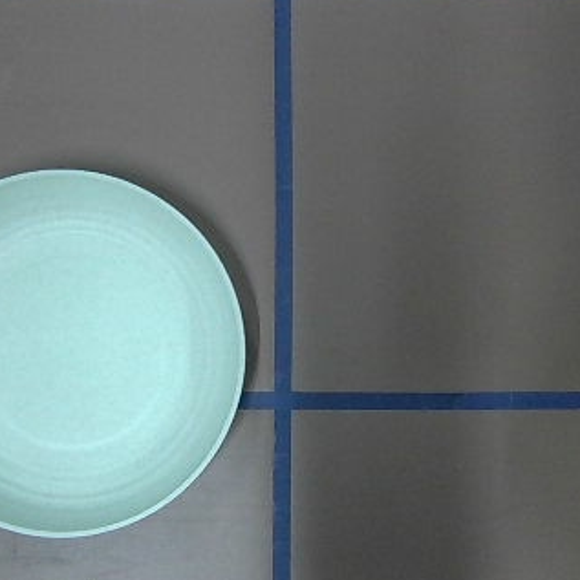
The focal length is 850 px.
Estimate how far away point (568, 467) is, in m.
0.487
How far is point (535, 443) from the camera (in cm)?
48.8
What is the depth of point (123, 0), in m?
0.492
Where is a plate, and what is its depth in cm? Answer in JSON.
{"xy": [61, 355], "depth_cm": 48.6}
